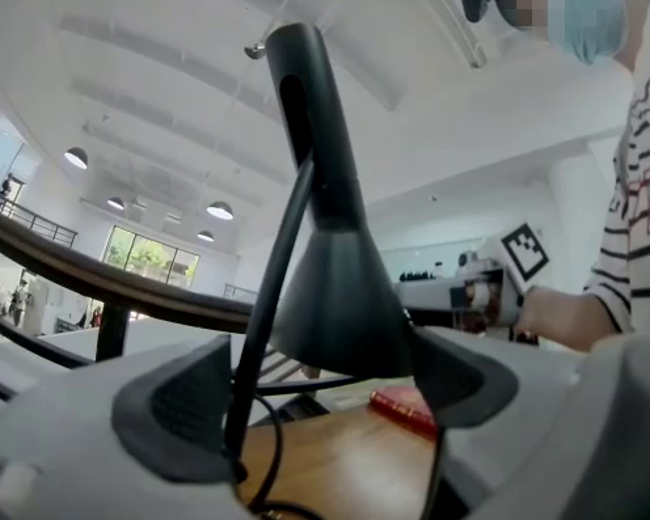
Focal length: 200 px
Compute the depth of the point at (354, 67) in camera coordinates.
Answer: Depth: 66.6 in.
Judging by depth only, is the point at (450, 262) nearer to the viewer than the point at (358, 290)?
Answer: No.
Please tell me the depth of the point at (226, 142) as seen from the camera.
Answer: Roughly 132.4 in.
